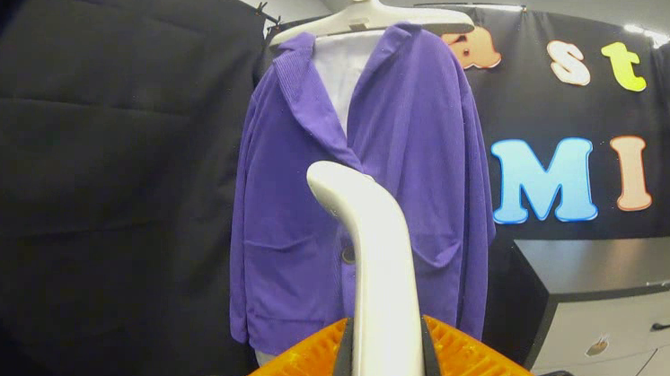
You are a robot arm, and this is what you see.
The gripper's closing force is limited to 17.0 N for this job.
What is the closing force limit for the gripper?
17.0 N

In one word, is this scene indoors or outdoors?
Indoors

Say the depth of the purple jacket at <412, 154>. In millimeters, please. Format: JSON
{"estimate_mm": 372}

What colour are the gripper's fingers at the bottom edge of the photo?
Orange

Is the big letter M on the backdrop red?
No, it's blue.

